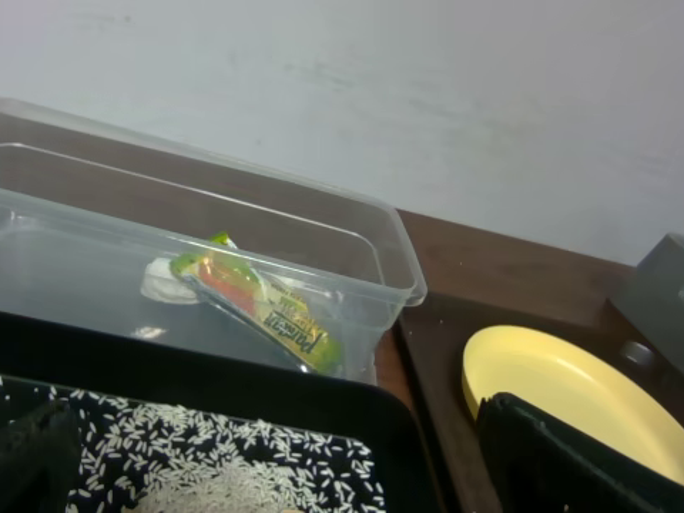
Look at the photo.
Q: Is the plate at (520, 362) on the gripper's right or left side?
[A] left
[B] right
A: B
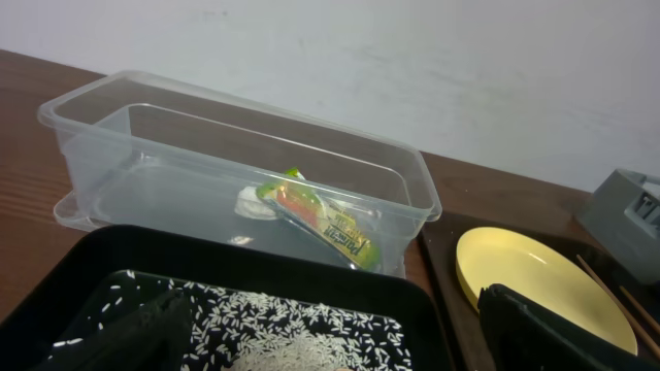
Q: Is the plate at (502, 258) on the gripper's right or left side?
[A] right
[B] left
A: A
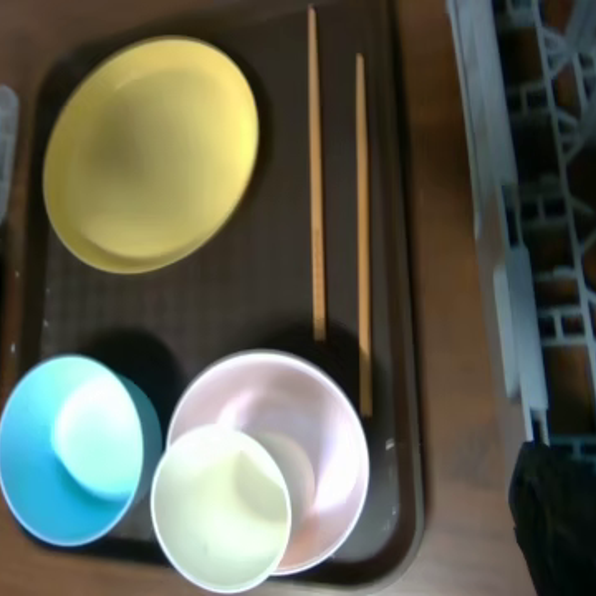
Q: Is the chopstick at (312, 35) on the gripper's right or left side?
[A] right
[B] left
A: A
